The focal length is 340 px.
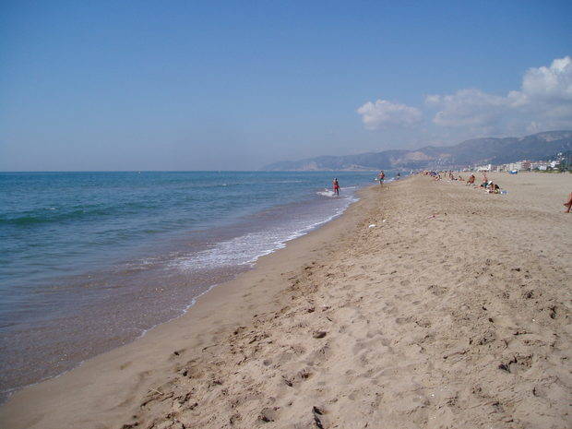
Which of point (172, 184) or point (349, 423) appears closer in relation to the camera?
point (349, 423)

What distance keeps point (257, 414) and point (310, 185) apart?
56.9 m

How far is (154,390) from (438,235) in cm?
768

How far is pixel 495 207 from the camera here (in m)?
15.9

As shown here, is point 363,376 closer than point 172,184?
Yes

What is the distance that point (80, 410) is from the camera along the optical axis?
11.8ft

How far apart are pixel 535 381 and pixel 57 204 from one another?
3189 cm

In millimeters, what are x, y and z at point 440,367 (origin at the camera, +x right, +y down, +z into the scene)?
(1481, 1468, 3301)

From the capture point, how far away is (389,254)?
25.3ft

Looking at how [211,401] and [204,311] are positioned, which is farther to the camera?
[204,311]

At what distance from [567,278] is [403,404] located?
14.4 ft

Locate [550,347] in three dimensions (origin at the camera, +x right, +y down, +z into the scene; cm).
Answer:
(267, 134, 347)

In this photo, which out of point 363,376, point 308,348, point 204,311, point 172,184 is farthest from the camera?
point 172,184

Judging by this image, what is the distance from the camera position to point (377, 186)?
4834 cm

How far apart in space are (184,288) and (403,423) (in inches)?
227

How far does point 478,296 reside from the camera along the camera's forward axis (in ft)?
15.7

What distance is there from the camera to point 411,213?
1414 centimetres

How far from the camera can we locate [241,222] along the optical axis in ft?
58.2

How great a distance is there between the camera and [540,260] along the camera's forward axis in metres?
6.43

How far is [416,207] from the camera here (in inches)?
645

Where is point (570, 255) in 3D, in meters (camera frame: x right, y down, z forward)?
(5.72, 0.82, 6.92)

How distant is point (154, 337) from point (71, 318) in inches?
73.9

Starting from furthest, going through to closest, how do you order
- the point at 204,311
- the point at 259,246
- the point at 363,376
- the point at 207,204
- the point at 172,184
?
1. the point at 172,184
2. the point at 207,204
3. the point at 259,246
4. the point at 204,311
5. the point at 363,376
